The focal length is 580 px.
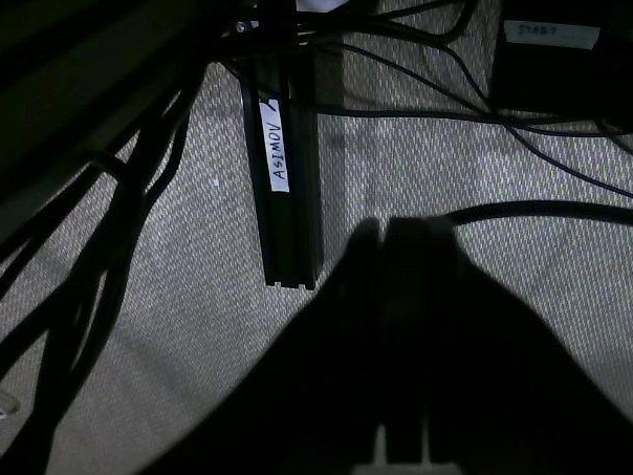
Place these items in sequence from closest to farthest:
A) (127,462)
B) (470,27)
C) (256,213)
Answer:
(470,27)
(256,213)
(127,462)

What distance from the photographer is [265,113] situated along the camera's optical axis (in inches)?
25.44

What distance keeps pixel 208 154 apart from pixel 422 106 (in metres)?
0.27

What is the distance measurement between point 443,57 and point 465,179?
14.1cm

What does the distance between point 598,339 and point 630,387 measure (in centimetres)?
10.7

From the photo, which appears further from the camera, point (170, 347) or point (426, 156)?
point (170, 347)

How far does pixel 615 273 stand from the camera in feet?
2.10

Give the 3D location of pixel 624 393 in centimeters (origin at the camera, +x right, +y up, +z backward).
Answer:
(43.7, -22.2, -73.7)

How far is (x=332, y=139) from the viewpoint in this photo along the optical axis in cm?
67.0

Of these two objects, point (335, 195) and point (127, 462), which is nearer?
point (335, 195)

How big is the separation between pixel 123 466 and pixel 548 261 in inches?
36.59

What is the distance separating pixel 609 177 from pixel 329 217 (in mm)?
336

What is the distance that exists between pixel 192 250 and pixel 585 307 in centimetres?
52.4

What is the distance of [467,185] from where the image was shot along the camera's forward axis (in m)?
0.66

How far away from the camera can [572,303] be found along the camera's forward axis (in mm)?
679

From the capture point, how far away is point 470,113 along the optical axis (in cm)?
60.7

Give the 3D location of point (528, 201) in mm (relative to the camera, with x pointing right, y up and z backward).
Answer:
(243, 43, -633)

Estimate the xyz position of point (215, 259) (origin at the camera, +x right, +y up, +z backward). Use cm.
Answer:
(-12.8, -3.2, -82.6)

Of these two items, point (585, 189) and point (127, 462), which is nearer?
point (585, 189)

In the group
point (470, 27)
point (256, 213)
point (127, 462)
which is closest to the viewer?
point (470, 27)

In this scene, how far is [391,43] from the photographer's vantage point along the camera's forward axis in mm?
592

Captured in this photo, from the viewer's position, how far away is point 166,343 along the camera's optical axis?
94.4 centimetres

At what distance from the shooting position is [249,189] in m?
0.75
